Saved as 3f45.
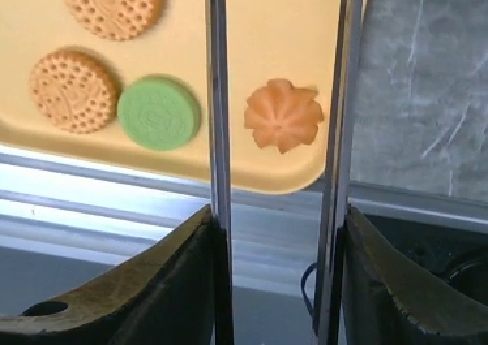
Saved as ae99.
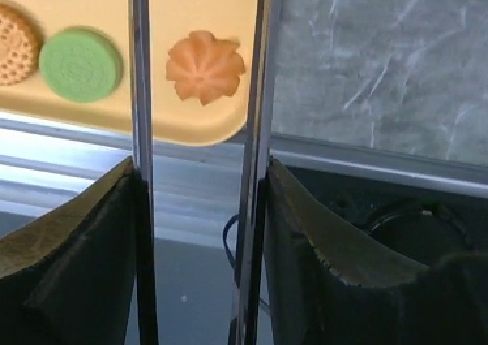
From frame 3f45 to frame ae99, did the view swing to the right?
yes

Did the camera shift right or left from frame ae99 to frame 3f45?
left

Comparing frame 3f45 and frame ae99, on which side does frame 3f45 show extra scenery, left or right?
left

